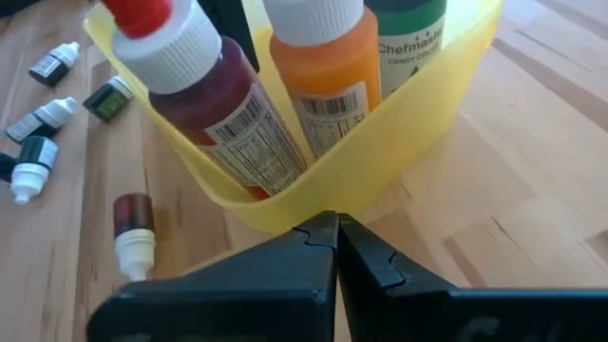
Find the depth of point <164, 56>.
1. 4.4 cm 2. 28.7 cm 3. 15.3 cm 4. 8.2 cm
4. 8.2 cm

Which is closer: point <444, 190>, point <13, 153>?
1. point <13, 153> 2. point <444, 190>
2. point <444, 190>

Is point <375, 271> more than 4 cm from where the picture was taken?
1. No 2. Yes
2. Yes

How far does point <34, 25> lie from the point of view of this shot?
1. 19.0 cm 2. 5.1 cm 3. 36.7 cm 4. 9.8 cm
3. 36.7 cm

